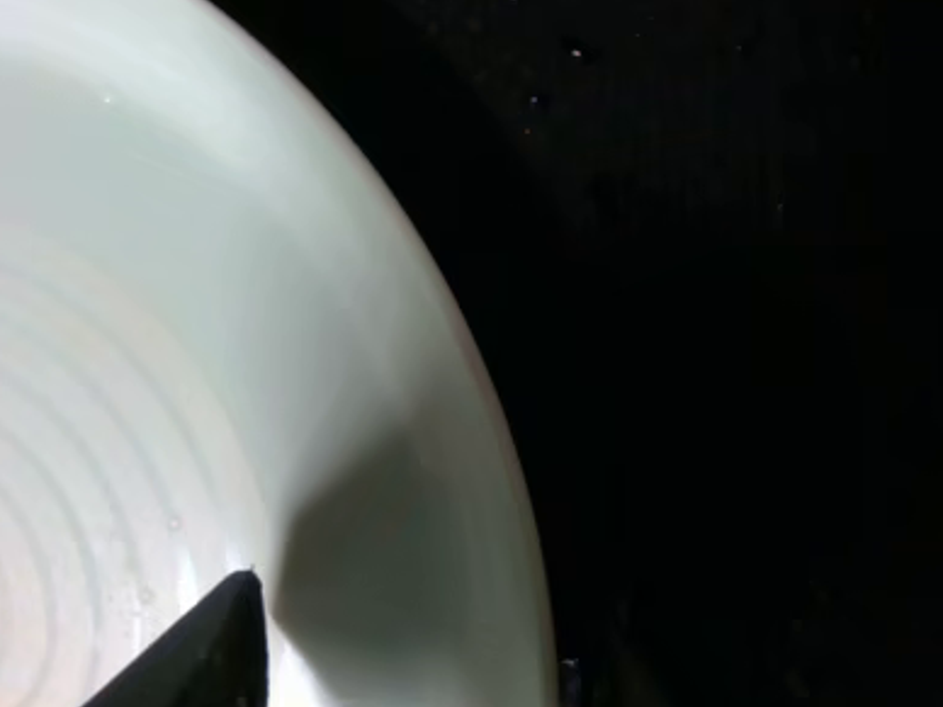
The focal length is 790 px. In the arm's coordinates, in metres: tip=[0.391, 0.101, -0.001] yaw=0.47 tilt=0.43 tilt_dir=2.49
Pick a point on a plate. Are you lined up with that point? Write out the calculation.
Plate: pixel (8, 358)
Where the gripper would land: (411, 644)
Gap right in the image ~ -0.056 m
Gap up in the image ~ 0.034 m
Image right, in the arm's axes = (cos(yaw), sin(yaw)) = (cos(0.47), sin(0.47)) = (0.892, 0.453)
Image up, in the arm's axes = (-sin(yaw), cos(yaw)) = (-0.453, 0.892)
Move = gap right * image right + gap up * image up = -0.056 * (0.892, 0.453) + 0.034 * (-0.453, 0.892) = (-0.065, 0.005) m
Goal = tip + move = (0.391, 0.101) + (-0.065, 0.005) = (0.326, 0.106) m
Distance to move = sqrt((-0.065)**2 + 0.005**2) = 0.065 m
Lined up (within 0.02 m)? 0.065 >= 0.02, so no
